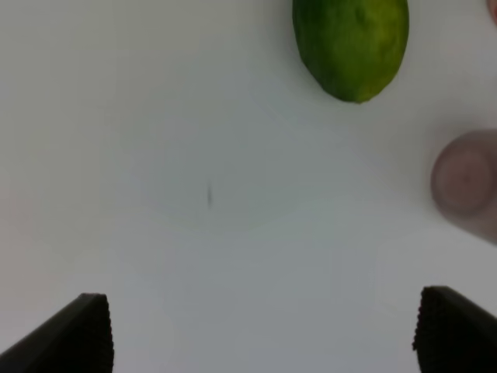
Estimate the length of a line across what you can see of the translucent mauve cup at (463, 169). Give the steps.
Actual size ≈ 5.9 cm
Edge pixels: (463, 134), (463, 228)
Apparent size = 228 − 134 = 94 px
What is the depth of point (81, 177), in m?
0.287
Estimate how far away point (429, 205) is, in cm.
30.4
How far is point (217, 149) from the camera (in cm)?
29.1
